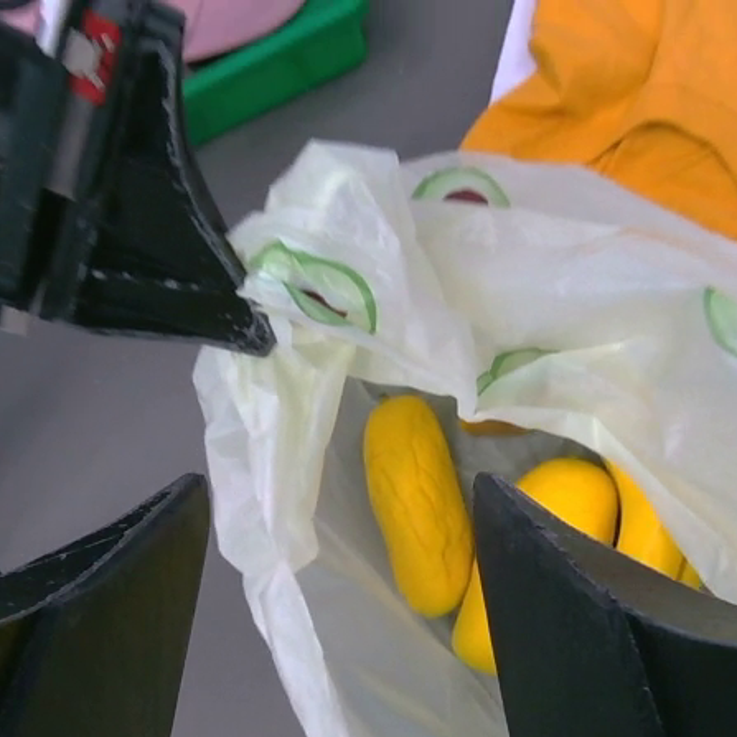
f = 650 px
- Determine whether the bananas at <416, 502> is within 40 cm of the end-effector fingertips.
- Yes
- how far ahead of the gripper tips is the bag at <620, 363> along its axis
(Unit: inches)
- 2.7 in
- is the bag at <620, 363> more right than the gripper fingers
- Yes
